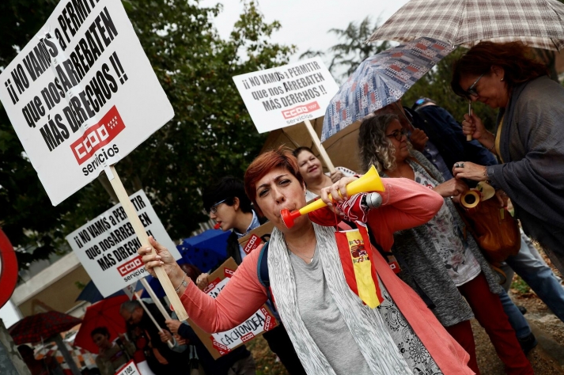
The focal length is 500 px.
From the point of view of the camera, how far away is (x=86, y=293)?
8089 millimetres

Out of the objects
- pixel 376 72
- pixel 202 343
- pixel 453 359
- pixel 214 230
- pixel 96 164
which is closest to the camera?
pixel 453 359

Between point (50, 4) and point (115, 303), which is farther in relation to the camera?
point (115, 303)

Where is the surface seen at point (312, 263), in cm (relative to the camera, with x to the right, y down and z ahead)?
(13, 32, 213)

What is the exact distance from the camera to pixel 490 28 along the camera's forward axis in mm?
2537

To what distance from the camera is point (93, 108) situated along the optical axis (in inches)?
93.2

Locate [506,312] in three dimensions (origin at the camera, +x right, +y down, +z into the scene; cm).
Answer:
(163, 91, 361)

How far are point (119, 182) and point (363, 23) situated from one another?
1571cm

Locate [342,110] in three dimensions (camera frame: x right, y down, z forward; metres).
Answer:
(0.38, -0.48, 3.09)

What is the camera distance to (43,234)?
669 cm

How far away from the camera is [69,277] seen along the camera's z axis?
917 inches

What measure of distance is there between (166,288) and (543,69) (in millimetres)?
2130

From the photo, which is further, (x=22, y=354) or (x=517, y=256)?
(x=22, y=354)

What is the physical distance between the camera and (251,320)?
3.60 m

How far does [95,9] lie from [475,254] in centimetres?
248

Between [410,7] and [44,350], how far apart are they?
9471 mm

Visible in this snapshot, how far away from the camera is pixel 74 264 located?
23364 mm

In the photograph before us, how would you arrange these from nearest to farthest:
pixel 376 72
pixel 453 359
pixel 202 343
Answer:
pixel 453 359 → pixel 376 72 → pixel 202 343

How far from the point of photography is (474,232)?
3.04m

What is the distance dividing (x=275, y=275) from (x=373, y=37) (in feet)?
5.64

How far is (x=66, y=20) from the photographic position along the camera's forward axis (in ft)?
7.79

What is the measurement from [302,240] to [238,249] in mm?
1683

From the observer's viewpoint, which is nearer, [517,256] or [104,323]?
[517,256]
